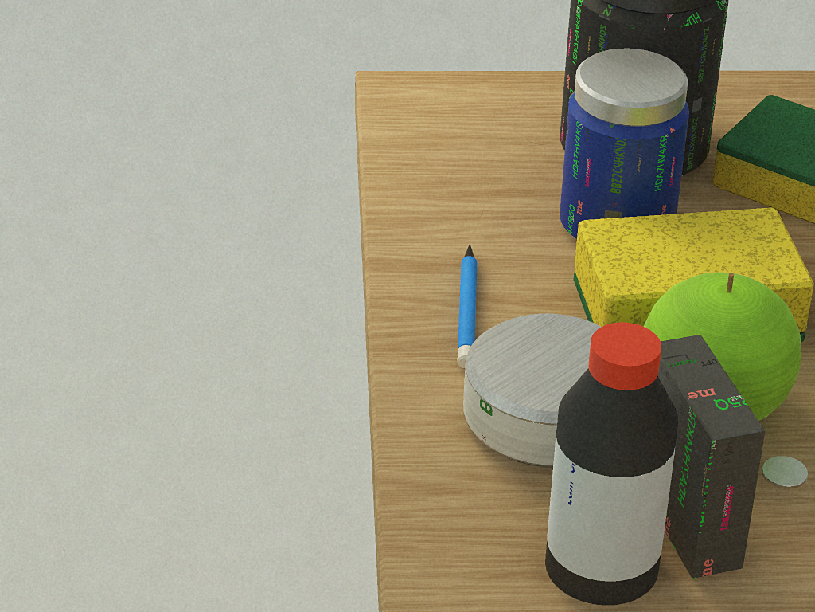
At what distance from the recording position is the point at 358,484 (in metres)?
2.296

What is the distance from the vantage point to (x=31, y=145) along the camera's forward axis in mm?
2801

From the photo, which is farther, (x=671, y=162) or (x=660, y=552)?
(x=671, y=162)

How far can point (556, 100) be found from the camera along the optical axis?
4.336 feet

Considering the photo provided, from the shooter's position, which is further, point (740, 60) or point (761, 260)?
point (740, 60)

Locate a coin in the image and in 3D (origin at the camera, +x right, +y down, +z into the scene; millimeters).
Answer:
(785, 472), at (182, 80, 1051)

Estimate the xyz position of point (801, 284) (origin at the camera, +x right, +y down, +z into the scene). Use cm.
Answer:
(20.1, -1.1, 111.2)

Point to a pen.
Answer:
(467, 306)

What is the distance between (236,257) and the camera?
2.616m

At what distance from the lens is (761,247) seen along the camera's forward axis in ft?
3.727

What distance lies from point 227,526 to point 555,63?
102.2 centimetres

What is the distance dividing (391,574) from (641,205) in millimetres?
285

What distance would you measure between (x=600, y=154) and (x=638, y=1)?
9.0 centimetres

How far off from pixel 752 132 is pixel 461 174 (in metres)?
0.168

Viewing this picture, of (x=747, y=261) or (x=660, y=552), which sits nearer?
(x=660, y=552)

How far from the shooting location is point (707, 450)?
94.9cm

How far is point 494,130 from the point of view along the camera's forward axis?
4.243ft

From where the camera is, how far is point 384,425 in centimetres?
107.4

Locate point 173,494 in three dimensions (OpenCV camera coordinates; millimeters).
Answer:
(-244, 197, 2276)
